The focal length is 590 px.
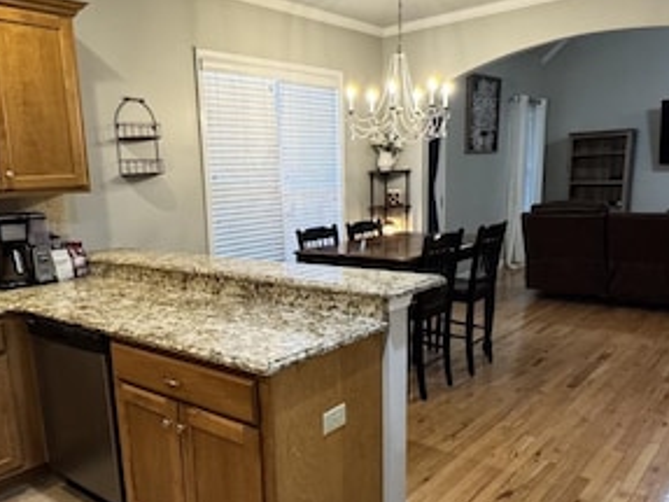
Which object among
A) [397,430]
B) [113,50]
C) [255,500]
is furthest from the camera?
[113,50]

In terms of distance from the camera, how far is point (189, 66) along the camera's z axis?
154 inches

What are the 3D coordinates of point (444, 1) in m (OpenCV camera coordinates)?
(0.81, -1.92, 4.93)

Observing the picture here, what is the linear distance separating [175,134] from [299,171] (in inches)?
50.9

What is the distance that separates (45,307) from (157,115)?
66.4 inches

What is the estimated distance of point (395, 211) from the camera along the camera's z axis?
5.86m

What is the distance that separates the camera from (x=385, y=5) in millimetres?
4963

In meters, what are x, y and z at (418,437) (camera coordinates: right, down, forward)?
(0.43, 1.01, 3.16)

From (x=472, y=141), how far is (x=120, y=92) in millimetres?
4903

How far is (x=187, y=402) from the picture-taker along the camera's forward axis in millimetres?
1897

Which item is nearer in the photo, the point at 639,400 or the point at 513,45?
the point at 639,400

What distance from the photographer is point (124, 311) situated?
7.79ft

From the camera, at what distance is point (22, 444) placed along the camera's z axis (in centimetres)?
251

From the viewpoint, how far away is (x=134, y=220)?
362 centimetres

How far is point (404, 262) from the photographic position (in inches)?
144

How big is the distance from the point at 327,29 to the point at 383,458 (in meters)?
3.92

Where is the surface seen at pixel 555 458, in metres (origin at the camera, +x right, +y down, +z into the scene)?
(1.06, 1.03, 2.95)

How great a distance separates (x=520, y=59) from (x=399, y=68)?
15.5 feet

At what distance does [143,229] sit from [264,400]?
7.63ft

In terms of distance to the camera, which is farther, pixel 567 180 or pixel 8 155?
pixel 567 180

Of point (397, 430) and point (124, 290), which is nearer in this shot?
point (397, 430)

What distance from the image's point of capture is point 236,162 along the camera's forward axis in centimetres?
432

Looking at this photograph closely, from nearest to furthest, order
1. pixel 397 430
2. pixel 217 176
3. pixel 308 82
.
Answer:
1. pixel 397 430
2. pixel 217 176
3. pixel 308 82
